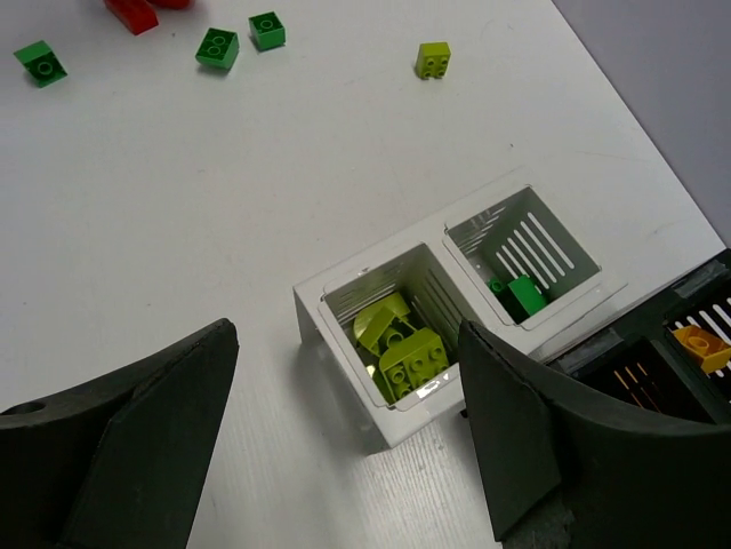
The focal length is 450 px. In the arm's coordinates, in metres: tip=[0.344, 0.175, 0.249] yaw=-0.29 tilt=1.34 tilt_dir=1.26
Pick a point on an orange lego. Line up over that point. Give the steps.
Orange lego: pixel (699, 344)
Spot straight below the gripper: (325, 428)
Gap right in the picture: about 0.273 m
Gap up in the picture: about 0.054 m
Picture right, in the arm's axes = (cos(yaw), sin(yaw)) = (cos(-0.29), sin(-0.29)) = (0.958, -0.286)
Picture up, in the arm's axes = (-sin(yaw), cos(yaw)) = (0.286, 0.958)
Move = gap right * picture right + gap up * picture up = 0.273 * (0.958, -0.286) + 0.054 * (0.286, 0.958) = (0.277, -0.026) m
Goal = tip + move = (0.344, 0.175) + (0.277, -0.026) = (0.621, 0.149) m
Length of the move = sqrt(0.277^2 + (-0.026)^2) = 0.278 m
Lined up to begin with (within 0.02 m)? 0.278 >= 0.02, so no
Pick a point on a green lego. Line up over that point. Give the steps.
Green lego: pixel (520, 293)
Spot straight below the gripper: (325, 428)
Gap right in the picture: about 0.141 m
Gap up in the picture: about 0.091 m
Picture right, in the arm's axes = (cos(yaw), sin(yaw)) = (cos(-0.29), sin(-0.29)) = (0.958, -0.286)
Picture up, in the arm's axes = (-sin(yaw), cos(yaw)) = (0.286, 0.958)
Move = gap right * picture right + gap up * picture up = 0.141 * (0.958, -0.286) + 0.091 * (0.286, 0.958) = (0.161, 0.047) m
Goal = tip + move = (0.344, 0.175) + (0.161, 0.047) = (0.505, 0.222) m
Length of the move = sqrt(0.161^2 + 0.047^2) = 0.168 m
Lined up to begin with (within 0.02 m)? 0.168 >= 0.02, so no
